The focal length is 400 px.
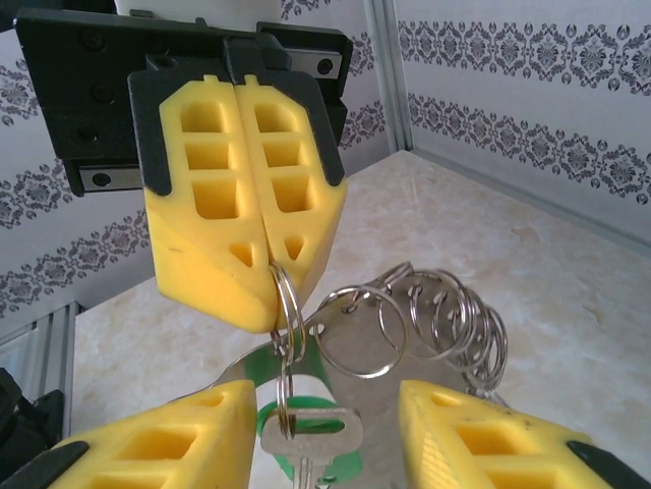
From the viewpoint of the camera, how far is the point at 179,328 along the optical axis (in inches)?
23.58

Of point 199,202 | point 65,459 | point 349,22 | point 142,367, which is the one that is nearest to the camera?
point 65,459

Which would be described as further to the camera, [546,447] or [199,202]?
[199,202]

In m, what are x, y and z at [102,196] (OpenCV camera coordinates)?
(-0.378, -0.089, 0.671)

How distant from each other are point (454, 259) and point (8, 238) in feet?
2.277

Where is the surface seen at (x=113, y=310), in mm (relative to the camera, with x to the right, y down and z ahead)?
(-363, 105, 679)

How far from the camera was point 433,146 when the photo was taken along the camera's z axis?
2.694ft

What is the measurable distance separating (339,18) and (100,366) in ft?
2.296

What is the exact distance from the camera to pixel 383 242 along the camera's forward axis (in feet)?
2.062

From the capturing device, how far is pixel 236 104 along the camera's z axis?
10.5 cm

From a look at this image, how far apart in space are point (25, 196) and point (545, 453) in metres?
0.761

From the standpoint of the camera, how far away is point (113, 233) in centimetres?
70.9

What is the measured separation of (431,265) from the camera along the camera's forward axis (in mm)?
562

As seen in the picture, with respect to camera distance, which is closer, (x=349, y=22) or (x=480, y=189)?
(x=480, y=189)

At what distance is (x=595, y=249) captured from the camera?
50.8 centimetres

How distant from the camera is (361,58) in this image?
775mm

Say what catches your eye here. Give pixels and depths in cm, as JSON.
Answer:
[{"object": "key", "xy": [308, 437], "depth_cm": 10.4}]

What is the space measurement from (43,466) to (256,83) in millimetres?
97
